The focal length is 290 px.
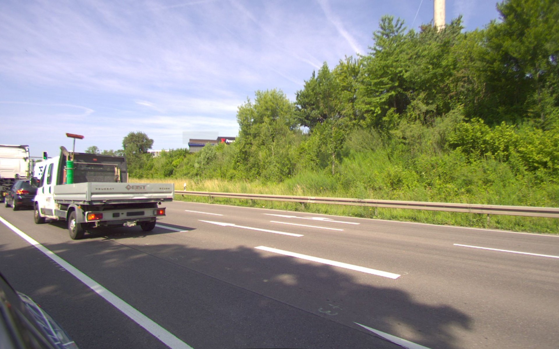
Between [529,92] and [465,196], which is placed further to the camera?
[529,92]

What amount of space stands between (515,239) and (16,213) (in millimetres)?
18773

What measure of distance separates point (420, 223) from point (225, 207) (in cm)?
1117

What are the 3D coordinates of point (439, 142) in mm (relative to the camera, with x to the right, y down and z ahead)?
(12608, -2289, 22321)

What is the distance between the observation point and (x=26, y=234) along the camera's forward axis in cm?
803

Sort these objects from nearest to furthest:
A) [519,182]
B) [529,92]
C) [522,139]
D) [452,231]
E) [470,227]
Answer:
[452,231]
[470,227]
[519,182]
[522,139]
[529,92]

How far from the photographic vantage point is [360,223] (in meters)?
10.7

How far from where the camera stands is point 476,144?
1750cm

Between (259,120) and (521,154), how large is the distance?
114 feet

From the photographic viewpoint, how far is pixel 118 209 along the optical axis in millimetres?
7959

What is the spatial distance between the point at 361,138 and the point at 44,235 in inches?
887

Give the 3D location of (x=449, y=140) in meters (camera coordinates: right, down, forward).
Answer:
(13.24, -2.46, 22.09)

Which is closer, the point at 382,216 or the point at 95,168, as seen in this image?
the point at 95,168

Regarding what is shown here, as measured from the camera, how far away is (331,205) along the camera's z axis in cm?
1705

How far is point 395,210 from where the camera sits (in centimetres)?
1480

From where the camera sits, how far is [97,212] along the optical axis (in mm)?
6823

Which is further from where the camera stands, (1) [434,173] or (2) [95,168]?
(1) [434,173]

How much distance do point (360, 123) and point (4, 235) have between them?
29167 millimetres

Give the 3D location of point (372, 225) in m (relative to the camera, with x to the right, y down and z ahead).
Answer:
(3.46, 1.79, 10.28)

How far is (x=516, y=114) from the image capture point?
19.7 m

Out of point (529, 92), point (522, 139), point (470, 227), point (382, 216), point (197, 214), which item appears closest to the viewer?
point (470, 227)

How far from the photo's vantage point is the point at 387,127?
82.4ft

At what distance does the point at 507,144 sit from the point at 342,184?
9468mm
